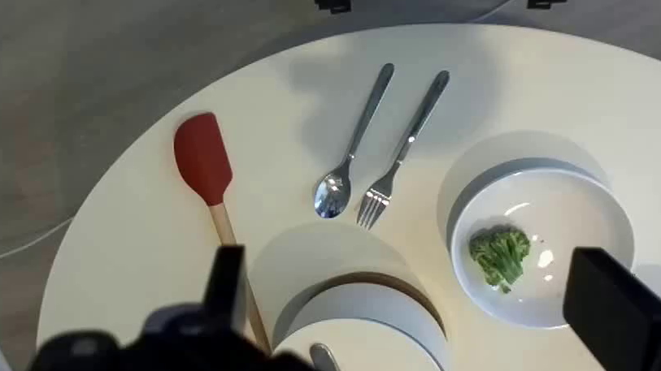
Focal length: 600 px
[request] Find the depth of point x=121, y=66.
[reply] 145.5 centimetres from the camera.
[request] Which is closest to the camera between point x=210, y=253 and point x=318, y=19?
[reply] Point x=210, y=253, it seems.
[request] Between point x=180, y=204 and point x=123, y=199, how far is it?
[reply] They're about 7.4 centimetres apart.
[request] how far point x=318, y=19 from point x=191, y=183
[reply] The distance is about 77.7 centimetres.
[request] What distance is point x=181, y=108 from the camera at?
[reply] Roughly 69.2 centimetres.
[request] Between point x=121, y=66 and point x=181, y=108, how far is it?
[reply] It comes to 86.2 centimetres.
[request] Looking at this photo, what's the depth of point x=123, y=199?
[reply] 73.4 centimetres from the camera.
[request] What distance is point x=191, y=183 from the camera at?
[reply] Looks like 69.1 centimetres.
